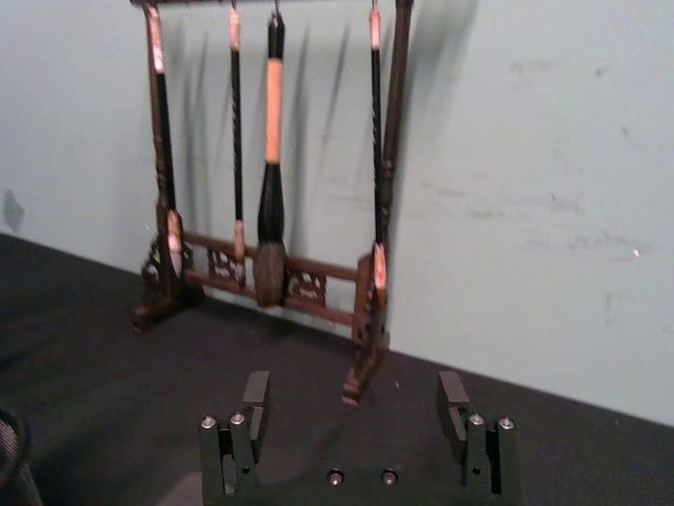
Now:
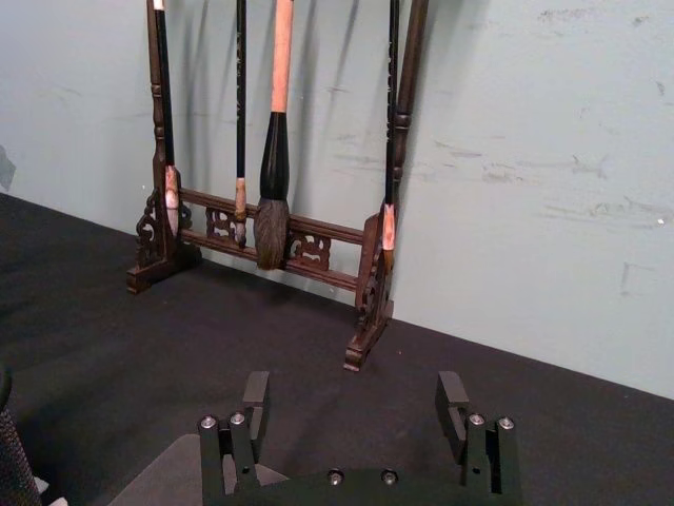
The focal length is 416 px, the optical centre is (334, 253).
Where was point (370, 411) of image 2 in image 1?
[367, 445]
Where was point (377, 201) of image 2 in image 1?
[369, 240]
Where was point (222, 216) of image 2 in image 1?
[223, 257]
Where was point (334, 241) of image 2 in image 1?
[329, 279]
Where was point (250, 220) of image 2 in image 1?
[249, 260]
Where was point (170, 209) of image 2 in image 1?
[172, 252]
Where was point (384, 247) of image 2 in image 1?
[377, 284]
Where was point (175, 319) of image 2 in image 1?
[179, 358]
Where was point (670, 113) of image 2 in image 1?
[635, 154]
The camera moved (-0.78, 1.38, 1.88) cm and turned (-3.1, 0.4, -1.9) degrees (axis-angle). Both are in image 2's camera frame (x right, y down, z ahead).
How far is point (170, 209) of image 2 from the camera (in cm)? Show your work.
Match in image 1: (172, 252)
Lens distortion: small
Without the rotation = (172, 252) rotated by (3.1, -0.4, 1.9) degrees = (169, 224)
Disparity in y = 224 - 209 = 15 px
Pixels from centre = 224 - 253 = -29 px
Depth = (focal length * move down - pixels from centre * move ahead) / disparity = (416 * 1.38 - (-29) * 1.88) / 15 = (574.08 - (-54.52)) / 15 = 628.6 / 15 = 41.9 cm
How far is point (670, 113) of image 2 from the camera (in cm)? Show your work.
Match in image 1: (635, 154)
Lens distortion: small
Without the rotation = (635, 154) rotated by (3.1, -0.4, 1.9) degrees = (638, 141)
Disparity in x = 638 - 670 = -32 px
Pixels from centre = 638 - 334 = 304 px
Depth = (focal length * move right - pixels from centre * move ahead) / disparity = (416 * (-0.78) - 304 * 1.88) / (-32) = (-324.48 - 571.52) / (-32) = -896 / (-32) = 28.0 cm
